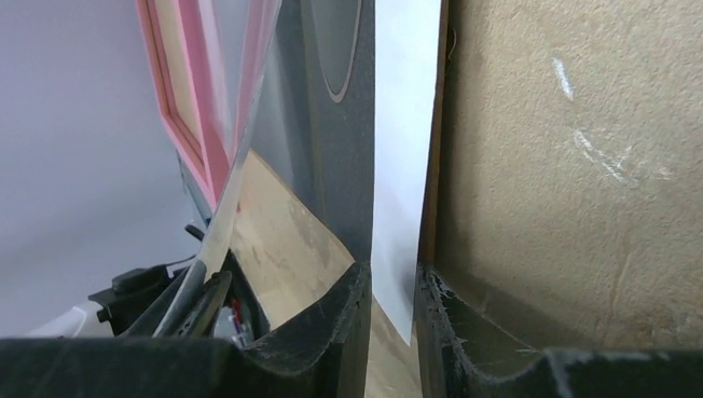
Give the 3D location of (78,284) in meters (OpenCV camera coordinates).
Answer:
(-0.457, 0.143, 0.832)

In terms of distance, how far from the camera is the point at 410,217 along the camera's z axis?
0.152 metres

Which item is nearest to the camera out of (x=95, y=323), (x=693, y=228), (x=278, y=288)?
(x=693, y=228)

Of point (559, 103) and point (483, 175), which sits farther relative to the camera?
point (483, 175)

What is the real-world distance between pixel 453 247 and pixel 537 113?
0.189ft

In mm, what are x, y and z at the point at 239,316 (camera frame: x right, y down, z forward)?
(-130, 139, 571)

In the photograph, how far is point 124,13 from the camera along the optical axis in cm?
66.4

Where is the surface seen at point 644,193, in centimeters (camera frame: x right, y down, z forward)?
(5.6, -0.1, 8.5)

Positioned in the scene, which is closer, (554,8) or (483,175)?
(554,8)

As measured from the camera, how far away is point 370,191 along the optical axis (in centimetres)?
18.0

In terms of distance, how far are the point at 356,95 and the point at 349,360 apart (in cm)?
11.0

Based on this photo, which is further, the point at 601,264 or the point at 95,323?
the point at 95,323

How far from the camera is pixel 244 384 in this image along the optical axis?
0.040m

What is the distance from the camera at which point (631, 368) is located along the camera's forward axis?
1.22 inches

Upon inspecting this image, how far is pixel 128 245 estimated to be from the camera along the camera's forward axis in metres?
0.840

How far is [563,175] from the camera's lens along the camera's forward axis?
0.101 meters

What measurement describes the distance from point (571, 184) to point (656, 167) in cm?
2.0

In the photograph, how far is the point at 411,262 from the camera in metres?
0.157

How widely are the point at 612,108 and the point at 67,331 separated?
1.783 feet

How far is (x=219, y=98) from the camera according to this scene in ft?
1.238

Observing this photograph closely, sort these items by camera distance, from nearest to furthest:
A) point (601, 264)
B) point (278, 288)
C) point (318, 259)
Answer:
1. point (601, 264)
2. point (318, 259)
3. point (278, 288)

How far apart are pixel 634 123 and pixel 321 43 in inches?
5.23
